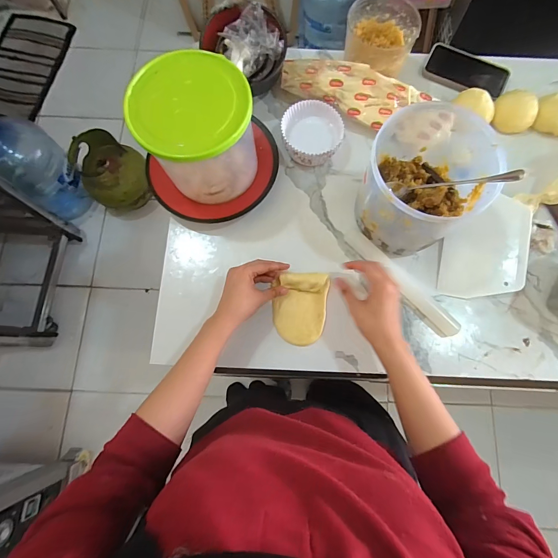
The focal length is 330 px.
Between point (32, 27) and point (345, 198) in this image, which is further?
point (32, 27)

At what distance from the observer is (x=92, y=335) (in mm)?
1363

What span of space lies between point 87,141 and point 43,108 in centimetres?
65.5

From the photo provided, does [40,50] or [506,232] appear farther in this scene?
[40,50]

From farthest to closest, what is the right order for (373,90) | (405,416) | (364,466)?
(373,90) → (405,416) → (364,466)

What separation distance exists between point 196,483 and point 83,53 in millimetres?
2210

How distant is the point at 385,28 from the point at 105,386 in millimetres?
1444

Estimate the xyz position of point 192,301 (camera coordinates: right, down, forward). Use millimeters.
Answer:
(-136, 36, 529)

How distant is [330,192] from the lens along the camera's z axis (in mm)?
552

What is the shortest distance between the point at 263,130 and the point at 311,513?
521 mm

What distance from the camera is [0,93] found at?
1.661 metres

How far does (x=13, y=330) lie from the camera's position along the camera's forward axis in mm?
1117

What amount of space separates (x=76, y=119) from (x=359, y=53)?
1.800 metres

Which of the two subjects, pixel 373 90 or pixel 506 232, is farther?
pixel 373 90

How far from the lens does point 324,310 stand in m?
0.510

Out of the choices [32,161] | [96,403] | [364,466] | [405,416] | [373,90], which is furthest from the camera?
[96,403]

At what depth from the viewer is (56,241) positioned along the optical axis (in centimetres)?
133.6

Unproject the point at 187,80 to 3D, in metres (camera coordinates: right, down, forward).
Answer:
(-0.115, -0.254, 0.425)

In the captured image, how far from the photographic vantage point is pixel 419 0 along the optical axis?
3.898 ft

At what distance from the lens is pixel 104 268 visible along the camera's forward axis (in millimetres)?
1438

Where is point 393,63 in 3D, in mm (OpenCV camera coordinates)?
(190, -355, 530)

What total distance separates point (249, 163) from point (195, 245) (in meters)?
0.160

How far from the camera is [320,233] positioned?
0.546 metres
